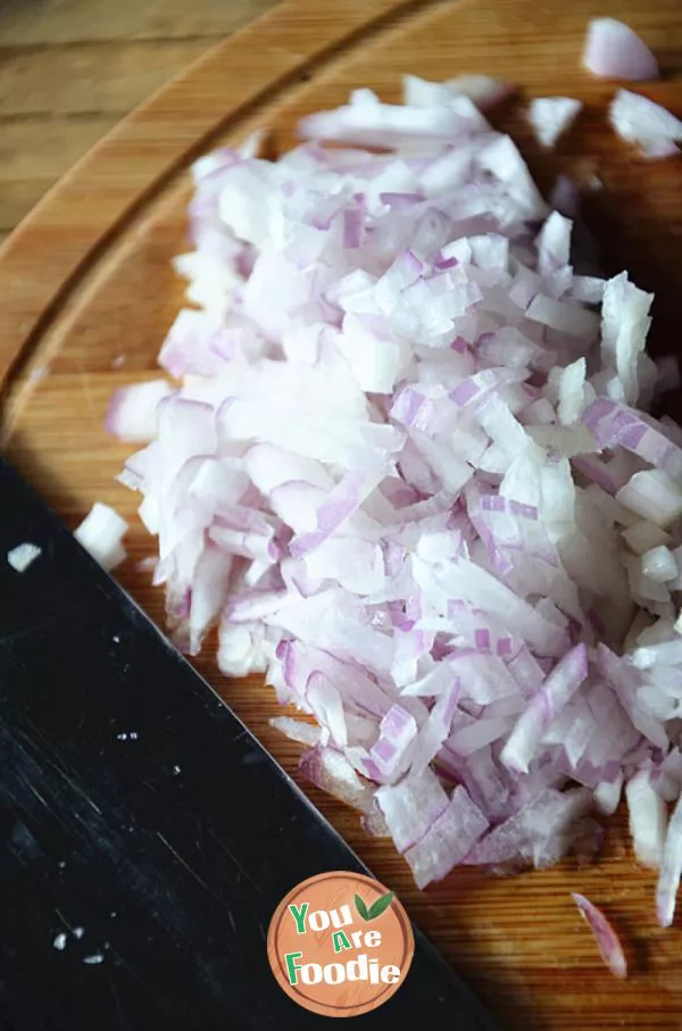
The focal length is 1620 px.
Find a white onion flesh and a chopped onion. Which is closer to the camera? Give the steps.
White onion flesh: at (617, 51), depth ≈ 32.1 cm
Chopped onion: at (603, 936), depth ≈ 27.3 cm
Compare the depths: 27.3 < 32.1
Closer: chopped onion
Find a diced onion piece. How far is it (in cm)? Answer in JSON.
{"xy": [646, 819], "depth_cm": 27.7}
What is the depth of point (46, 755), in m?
0.292
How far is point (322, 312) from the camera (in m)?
0.308
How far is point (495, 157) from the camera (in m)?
0.318
